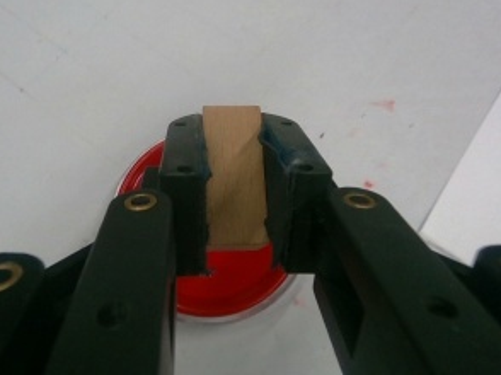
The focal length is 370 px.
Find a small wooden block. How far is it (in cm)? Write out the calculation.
Position in the image: (232, 123)
Edge pixels: (231, 106), (238, 248)
Apparent size = √((238 - 231)² + (248 - 106)²) = 142 px
Physical size ≈ 4.0 cm
Distance = focal length · physical size / apparent size = 370 · 4.0 / 142 = 10.4 cm
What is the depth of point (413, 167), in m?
0.164
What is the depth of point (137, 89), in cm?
18.4
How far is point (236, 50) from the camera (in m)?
0.190
